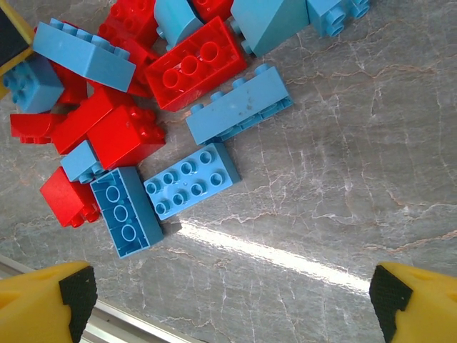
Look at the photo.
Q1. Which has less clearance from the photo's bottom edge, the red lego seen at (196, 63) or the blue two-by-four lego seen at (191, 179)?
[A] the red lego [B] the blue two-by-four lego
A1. B

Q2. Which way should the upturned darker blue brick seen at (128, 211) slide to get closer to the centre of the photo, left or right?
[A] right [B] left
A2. A

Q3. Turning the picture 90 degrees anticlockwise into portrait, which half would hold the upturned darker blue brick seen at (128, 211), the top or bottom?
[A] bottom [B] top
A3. A

